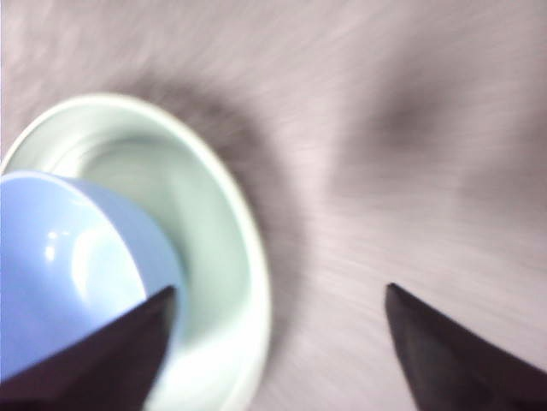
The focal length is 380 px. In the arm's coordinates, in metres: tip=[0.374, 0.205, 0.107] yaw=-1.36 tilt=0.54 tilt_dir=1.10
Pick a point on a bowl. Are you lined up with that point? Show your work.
Bowl: pixel (51, 265)
Going straight down, the gripper lands at: (347, 258)
Error right in the image ≈ -0.176 m
Error up in the image ≈ -0.015 m
Image right, in the arm's axes = (cos(yaw), sin(yaw)) = (cos(-1.36), sin(-1.36)) = (0.209, -0.978)
Image up, in the arm's axes = (-sin(yaw), cos(yaw)) = (0.978, 0.209)
Move = error right × image right + error up × image up = -0.176 × (0.209, -0.978) + (-0.015) × (0.978, 0.209) = (-0.051, 0.169) m
Target = tip + move = (0.374, 0.205) + (-0.051, 0.169) = (0.323, 0.374) m
Distance to move = √((-0.051)² + 0.169²) = 0.177 m
Lined up (within 0.02 m)? 0.177 ≥ 0.02, so no
